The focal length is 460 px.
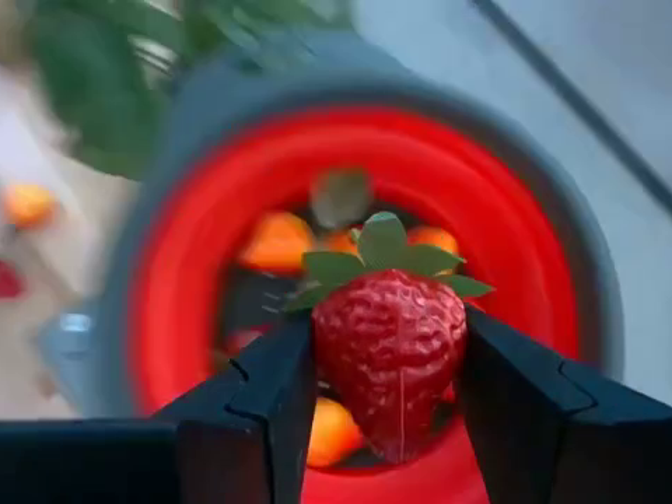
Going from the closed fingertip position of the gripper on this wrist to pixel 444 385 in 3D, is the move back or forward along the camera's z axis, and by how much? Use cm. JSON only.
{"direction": "back", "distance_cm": 2.0}

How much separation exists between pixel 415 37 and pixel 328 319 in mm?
1580

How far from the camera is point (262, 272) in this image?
230mm

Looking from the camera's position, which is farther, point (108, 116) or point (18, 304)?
point (18, 304)

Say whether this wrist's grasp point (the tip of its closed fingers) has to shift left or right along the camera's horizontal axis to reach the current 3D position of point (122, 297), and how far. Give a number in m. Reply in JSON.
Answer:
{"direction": "left", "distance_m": 0.088}

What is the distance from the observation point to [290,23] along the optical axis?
0.23 metres

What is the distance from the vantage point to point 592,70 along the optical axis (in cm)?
157.2

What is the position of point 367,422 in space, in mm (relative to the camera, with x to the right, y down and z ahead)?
(6, 33, 89)

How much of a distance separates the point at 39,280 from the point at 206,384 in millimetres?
369

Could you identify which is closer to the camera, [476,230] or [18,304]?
[476,230]

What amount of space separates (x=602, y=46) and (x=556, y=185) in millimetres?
1800

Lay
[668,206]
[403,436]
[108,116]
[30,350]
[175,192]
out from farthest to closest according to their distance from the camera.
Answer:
[668,206] → [30,350] → [108,116] → [175,192] → [403,436]

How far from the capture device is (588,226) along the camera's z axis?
18.9 cm

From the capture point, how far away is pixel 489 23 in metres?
1.57

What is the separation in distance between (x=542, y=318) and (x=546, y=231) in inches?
1.56

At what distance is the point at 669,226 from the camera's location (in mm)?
1446

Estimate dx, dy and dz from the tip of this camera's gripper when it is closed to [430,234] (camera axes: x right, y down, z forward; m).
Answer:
(0.035, -0.027, 0.126)

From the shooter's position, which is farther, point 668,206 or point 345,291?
point 668,206

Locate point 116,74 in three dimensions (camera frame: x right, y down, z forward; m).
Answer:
(-0.103, -0.083, 0.216)

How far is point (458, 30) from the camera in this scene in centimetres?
152.5

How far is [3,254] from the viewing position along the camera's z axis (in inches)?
14.55

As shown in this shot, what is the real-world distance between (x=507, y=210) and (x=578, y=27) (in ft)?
5.90

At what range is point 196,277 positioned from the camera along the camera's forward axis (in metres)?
0.20

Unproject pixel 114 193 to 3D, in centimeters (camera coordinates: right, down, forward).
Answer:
(-18.8, -4.9, 39.1)

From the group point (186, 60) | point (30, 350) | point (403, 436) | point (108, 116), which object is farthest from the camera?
point (30, 350)

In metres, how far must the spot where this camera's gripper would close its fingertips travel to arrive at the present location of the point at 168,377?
0.11

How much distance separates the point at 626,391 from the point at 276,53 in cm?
17.8
